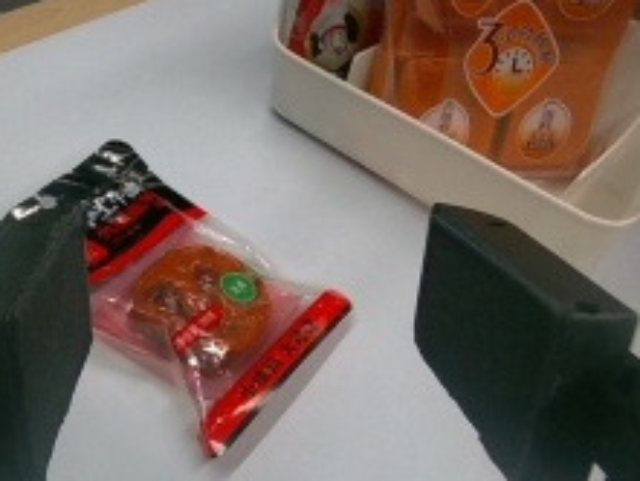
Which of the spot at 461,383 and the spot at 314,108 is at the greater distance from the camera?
the spot at 314,108
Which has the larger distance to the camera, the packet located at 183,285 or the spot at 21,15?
the spot at 21,15
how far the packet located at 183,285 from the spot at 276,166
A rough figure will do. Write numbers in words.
thirteen centimetres
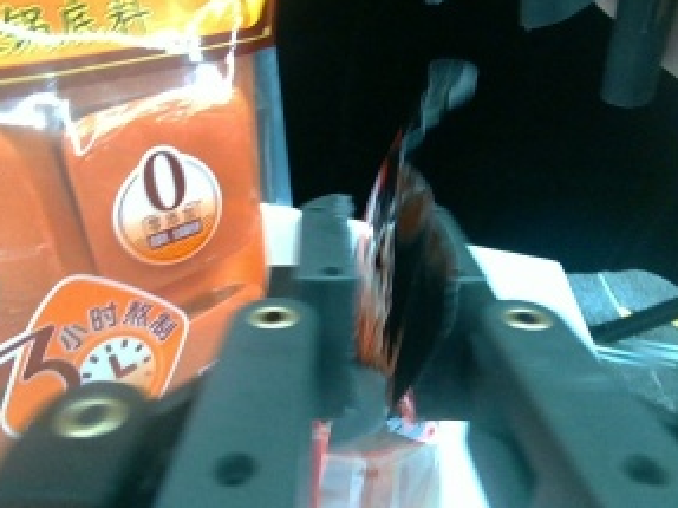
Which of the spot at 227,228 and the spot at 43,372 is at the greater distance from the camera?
the spot at 227,228
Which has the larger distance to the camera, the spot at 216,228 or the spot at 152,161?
the spot at 216,228
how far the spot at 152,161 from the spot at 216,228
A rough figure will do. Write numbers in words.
three centimetres
